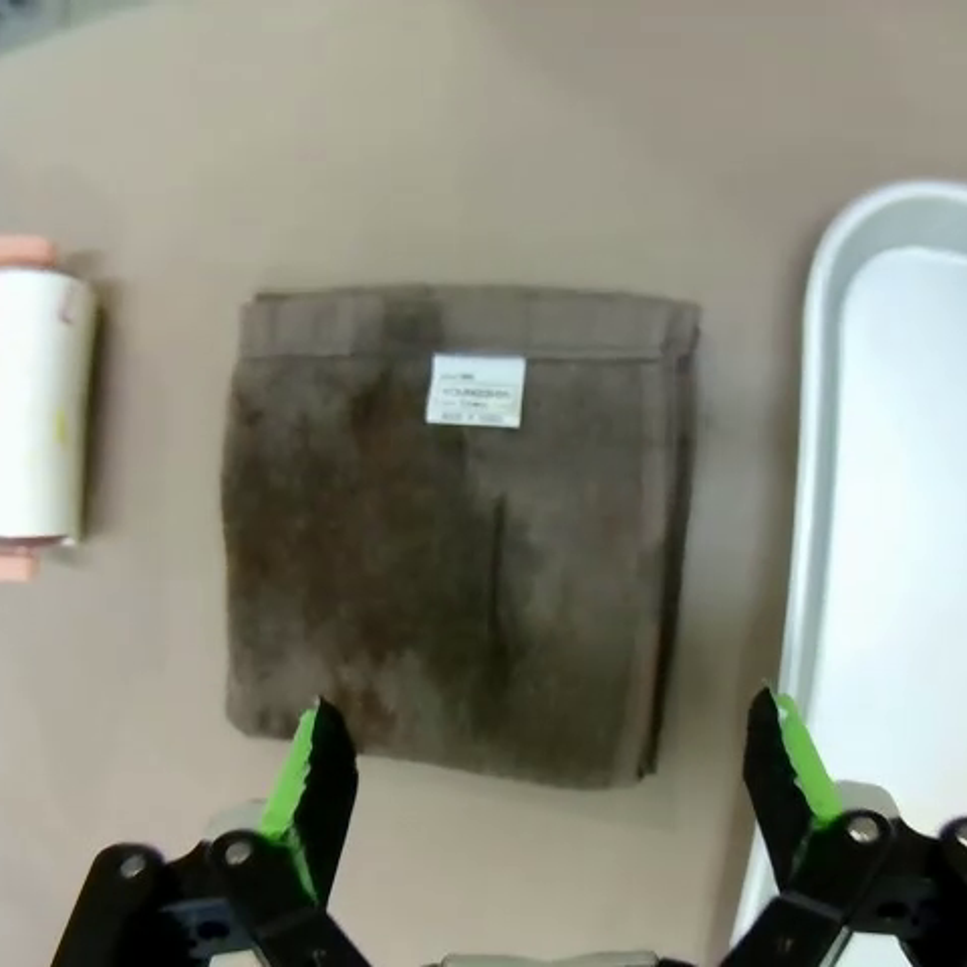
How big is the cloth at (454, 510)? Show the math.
Physical size ~ 16.4 cm
Edges: (439, 763), (468, 287)
Size in pixels = sqrt((468 - 439)**2 + (763 - 287)**2) = 477 px
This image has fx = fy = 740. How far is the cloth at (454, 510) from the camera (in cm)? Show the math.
Distance from the camera = focal length * physical size / size in pixels = 740 * 16.4 / 477 = 25.4 cm
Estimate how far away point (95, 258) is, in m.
0.28
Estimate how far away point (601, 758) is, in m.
0.24
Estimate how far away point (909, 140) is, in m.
0.22
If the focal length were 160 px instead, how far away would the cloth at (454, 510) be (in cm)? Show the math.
Distance from the camera = focal length * physical size / size in pixels = 160 * 16.4 / 477 = 5.5 cm
